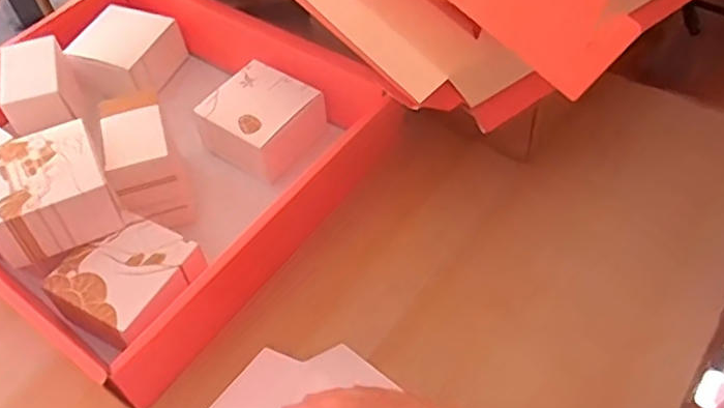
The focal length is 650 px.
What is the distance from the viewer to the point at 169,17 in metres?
0.671

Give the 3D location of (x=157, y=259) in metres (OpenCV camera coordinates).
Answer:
(-0.153, 0.041, 0.483)

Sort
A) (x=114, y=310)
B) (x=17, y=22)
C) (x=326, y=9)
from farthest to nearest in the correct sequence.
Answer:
(x=17, y=22)
(x=326, y=9)
(x=114, y=310)

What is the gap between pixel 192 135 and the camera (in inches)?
24.33

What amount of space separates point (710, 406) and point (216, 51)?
1121 millimetres

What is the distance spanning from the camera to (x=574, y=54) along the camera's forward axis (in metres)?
0.370

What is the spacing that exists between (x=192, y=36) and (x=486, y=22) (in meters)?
0.369

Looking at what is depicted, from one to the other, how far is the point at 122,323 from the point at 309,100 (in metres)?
0.246

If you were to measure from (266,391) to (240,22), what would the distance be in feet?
1.142

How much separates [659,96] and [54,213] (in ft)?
1.784

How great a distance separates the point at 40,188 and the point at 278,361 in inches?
8.37

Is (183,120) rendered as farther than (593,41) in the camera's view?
Yes

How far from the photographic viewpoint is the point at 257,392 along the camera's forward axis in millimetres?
462

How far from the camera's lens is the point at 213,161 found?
61.6 centimetres

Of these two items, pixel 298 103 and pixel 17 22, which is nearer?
pixel 298 103

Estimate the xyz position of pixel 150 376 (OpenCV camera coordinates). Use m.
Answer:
(-0.154, 0.125, 0.469)

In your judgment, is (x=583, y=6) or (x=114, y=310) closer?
(x=583, y=6)

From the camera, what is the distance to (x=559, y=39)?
0.376 metres

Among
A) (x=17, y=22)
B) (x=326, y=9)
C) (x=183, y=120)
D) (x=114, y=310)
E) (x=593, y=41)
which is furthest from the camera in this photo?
(x=17, y=22)

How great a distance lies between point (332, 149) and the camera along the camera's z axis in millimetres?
562

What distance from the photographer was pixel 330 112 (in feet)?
1.993

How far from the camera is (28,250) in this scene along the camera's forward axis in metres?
0.474

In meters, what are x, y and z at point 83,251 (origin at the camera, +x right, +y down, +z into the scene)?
(-0.212, 0.036, 0.490)
